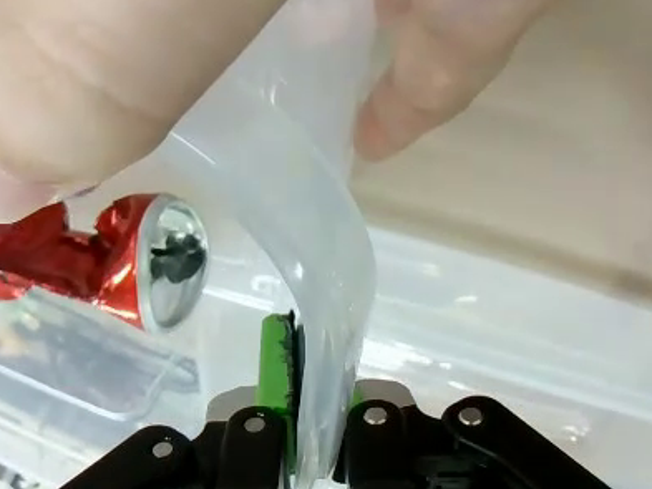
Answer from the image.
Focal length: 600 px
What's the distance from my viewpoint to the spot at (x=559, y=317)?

Approximately 351 mm.

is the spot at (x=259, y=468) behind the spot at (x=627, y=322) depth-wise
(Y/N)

N.

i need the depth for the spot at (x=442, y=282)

Approximately 369 mm.

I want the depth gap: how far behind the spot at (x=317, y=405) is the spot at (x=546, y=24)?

Approximately 142 mm.

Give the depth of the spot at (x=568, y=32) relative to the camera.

Approximately 259 mm.

